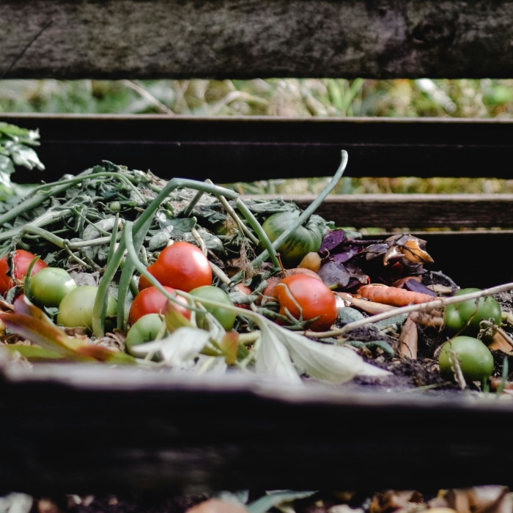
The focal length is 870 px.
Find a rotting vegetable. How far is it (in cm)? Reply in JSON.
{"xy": [179, 267], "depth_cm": 87.7}
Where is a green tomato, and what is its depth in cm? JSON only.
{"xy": [82, 307], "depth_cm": 86.0}
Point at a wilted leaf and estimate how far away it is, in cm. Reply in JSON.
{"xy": [176, 346], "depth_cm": 67.9}
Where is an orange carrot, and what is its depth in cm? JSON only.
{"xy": [393, 294], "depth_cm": 98.7}
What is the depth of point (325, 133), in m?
1.341
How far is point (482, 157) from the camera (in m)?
1.372
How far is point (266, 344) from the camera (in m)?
0.754
